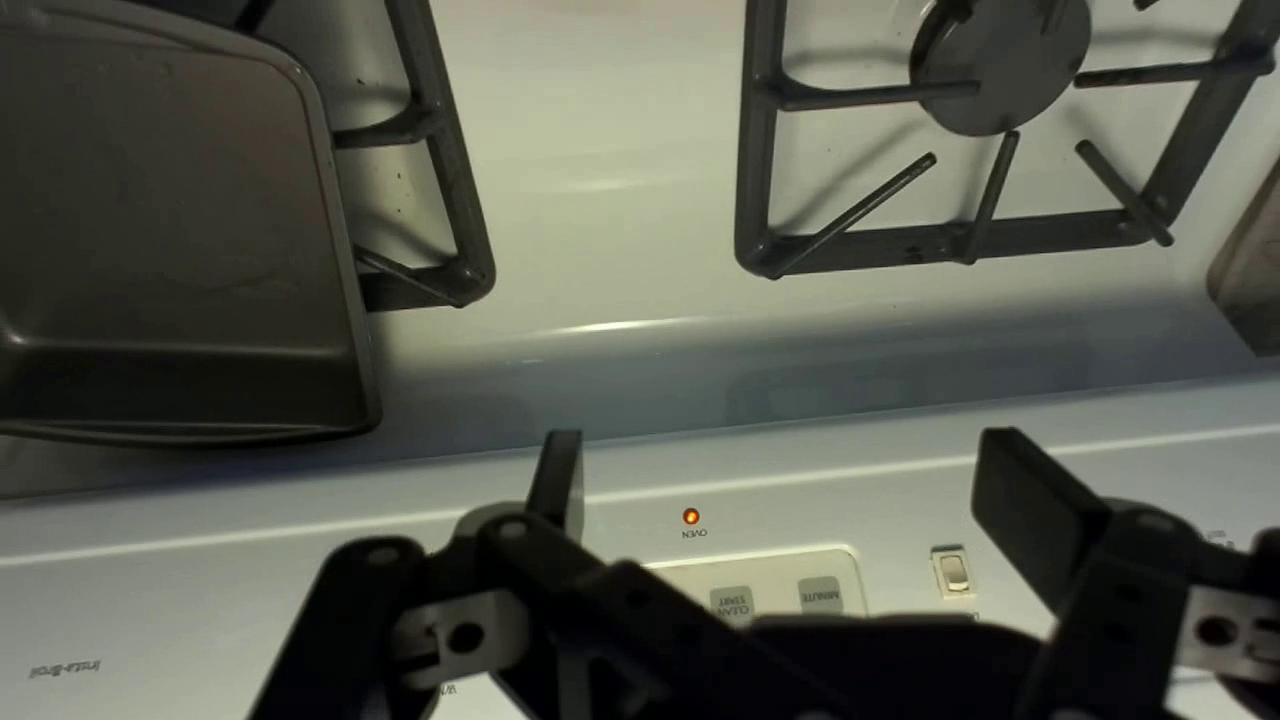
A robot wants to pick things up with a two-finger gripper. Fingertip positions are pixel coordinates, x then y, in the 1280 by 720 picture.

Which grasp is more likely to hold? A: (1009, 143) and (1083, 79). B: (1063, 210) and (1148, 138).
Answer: B

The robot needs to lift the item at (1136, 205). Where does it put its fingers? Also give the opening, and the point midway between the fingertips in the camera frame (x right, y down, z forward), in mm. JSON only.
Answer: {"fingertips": [[1087, 203], [1138, 163]], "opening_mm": 30, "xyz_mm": [262, -102, 411]}

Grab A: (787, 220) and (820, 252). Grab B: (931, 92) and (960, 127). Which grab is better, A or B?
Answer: A

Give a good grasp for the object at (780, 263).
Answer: [[798, 189], [871, 231]]

